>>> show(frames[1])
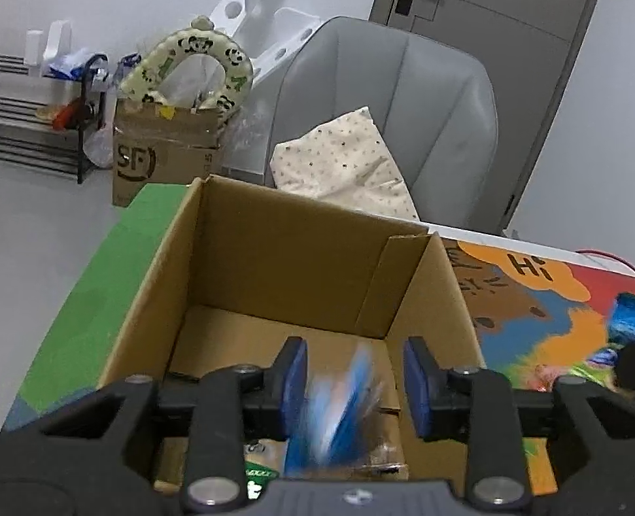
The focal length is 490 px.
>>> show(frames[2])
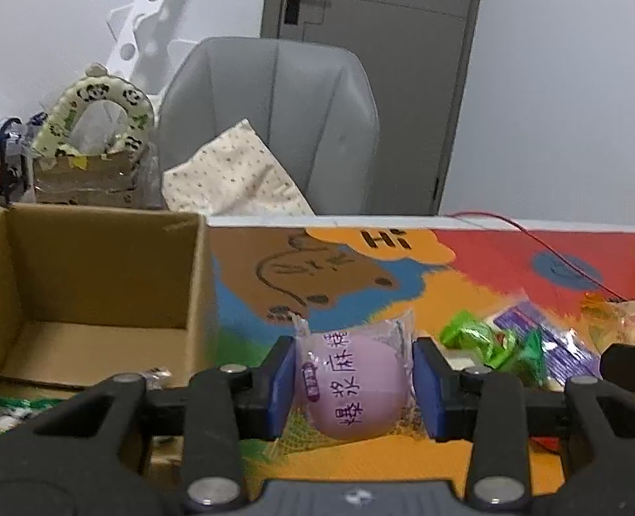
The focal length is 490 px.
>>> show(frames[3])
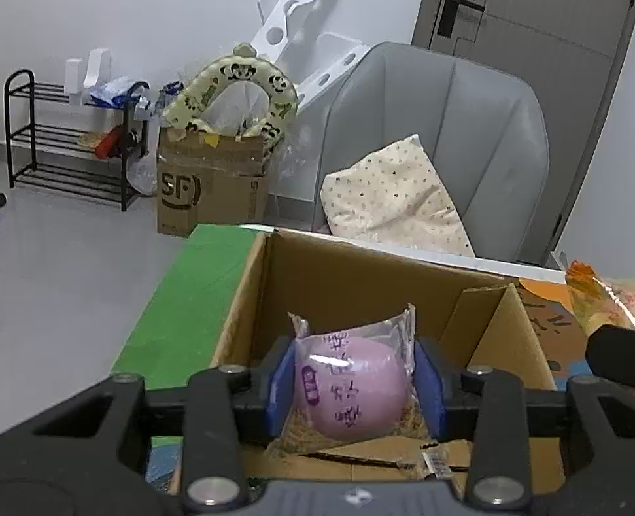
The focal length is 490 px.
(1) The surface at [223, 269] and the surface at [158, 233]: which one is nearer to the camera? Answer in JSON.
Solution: {"result": "surface at [223, 269]"}
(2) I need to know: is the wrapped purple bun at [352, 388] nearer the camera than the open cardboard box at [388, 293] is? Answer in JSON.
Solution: {"result": true}
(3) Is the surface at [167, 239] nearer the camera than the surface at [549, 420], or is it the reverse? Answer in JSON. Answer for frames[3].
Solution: {"result": "surface at [549, 420]"}
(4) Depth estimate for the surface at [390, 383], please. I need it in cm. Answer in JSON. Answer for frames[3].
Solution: {"result_cm": 13.6}
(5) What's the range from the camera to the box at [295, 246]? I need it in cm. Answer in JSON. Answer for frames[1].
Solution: {"result_cm": 31.6}
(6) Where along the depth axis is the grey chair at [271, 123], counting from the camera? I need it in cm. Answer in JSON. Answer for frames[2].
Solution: {"result_cm": 106.5}
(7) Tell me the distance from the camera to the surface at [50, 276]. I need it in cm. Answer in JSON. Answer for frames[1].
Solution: {"result_cm": 136.9}
